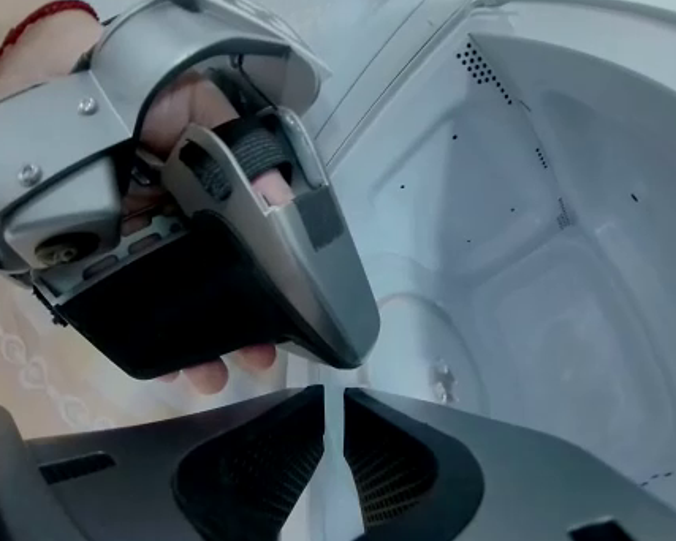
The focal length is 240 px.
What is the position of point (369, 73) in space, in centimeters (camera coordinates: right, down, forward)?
(2.1, -13.0, 13.1)

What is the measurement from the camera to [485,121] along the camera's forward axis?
146 mm

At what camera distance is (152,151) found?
0.07m

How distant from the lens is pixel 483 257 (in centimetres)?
27.3

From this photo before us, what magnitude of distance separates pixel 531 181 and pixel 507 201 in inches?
1.35

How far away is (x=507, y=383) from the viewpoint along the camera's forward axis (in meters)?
0.23

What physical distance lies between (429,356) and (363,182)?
0.16 m

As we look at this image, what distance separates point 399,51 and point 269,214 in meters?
0.14

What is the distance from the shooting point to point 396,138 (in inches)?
6.23

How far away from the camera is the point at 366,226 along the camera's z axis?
0.22m

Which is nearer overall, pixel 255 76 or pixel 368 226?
pixel 255 76

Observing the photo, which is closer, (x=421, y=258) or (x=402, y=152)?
(x=402, y=152)

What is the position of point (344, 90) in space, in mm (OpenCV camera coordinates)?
(5, -124, 142)

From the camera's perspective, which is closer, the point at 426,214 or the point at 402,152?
the point at 402,152

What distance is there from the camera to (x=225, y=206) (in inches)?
3.20

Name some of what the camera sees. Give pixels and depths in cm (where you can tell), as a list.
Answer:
- clear glass turntable plate (314, 525)
- small hub (439, 378): 19.1 cm

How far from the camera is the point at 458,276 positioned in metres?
0.29

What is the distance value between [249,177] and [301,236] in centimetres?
2.7
